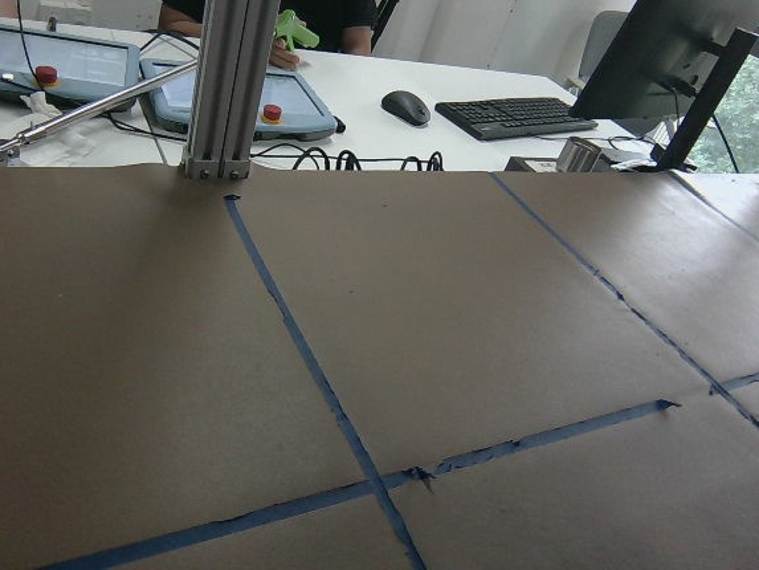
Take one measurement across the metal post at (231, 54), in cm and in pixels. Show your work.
Actual size ≈ 6.2 cm
Edges: (201, 50), (267, 59)
Size in pixels = sqrt((267 - 201)^2 + (59 - 50)^2) = 67 px
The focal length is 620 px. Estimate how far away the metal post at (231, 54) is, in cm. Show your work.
Distance from the camera = focal length * actual size / size in pixels = 620 * 6.2 / 67 = 57.4 cm
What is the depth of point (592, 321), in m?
0.636
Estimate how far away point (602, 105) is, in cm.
107.7
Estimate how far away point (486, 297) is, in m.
0.621
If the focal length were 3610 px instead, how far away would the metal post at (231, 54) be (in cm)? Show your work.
Distance from the camera = focal length * actual size / size in pixels = 3610 * 6.2 / 67 = 334.1 cm
